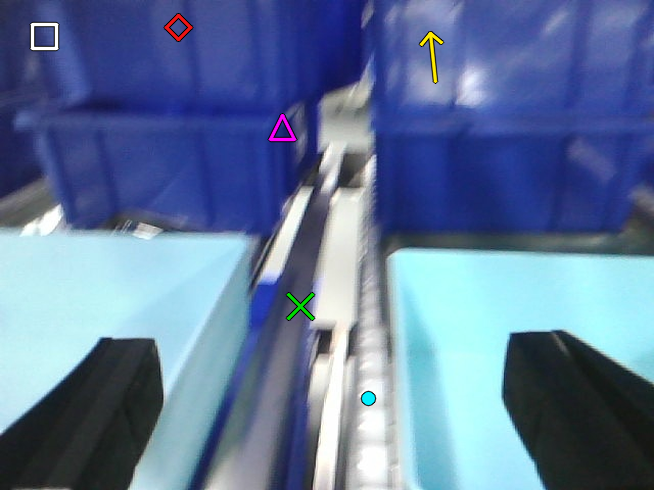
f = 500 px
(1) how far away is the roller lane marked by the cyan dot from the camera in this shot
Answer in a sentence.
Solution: Its depth is about 41.9 centimeters.
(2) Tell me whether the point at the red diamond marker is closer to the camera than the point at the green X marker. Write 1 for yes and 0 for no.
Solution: 0
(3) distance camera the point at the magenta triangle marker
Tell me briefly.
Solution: Close to 66.5 centimeters.
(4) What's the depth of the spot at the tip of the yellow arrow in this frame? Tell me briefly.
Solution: Approximately 59.4 centimeters.
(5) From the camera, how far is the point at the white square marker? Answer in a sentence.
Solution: The camera is 67.8 centimeters from the point at the white square marker.
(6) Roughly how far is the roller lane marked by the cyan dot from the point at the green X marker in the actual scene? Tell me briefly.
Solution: Roughly 14.6 centimeters.
